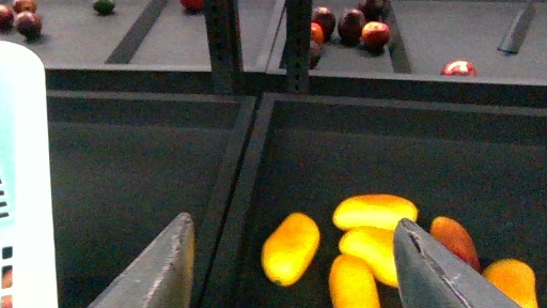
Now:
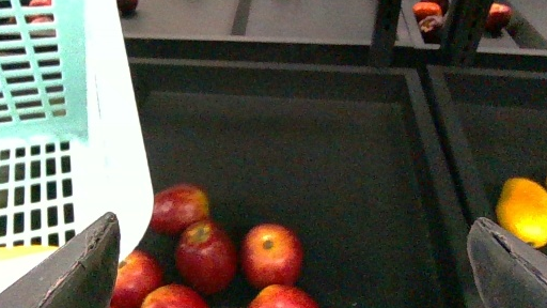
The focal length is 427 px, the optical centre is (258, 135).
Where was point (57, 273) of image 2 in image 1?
on the gripper
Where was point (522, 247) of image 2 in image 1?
on the gripper
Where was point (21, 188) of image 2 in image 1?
out of view
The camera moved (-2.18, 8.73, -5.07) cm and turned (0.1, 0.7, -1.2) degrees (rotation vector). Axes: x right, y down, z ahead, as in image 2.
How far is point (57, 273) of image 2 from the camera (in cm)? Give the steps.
Same point in image 1: it moves with the camera, so can't triangulate
Depth ≈ 7.6 cm
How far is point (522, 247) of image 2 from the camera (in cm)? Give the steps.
Same point in image 1: it moves with the camera, so can't triangulate
Depth ≈ 8.5 cm
